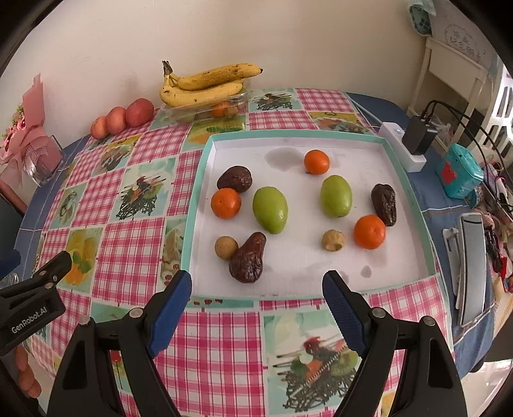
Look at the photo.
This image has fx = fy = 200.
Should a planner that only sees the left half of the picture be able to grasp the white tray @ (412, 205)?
no
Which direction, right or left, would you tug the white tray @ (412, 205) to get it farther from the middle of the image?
right
